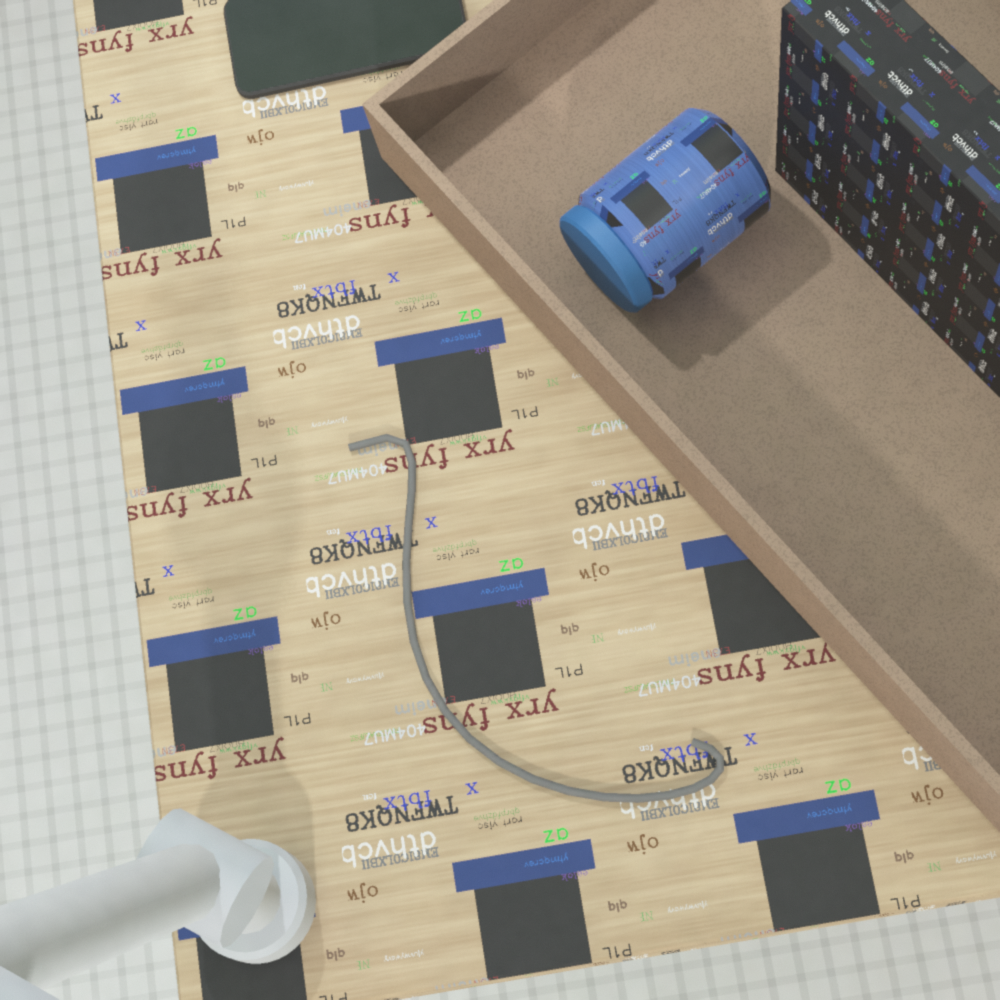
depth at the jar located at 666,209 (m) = 1.24
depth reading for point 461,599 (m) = 1.27
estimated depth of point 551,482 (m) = 1.28
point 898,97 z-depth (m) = 1.10
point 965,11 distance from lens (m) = 1.34
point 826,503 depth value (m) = 1.25
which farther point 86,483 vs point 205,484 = point 86,483
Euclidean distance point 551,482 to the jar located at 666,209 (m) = 0.18
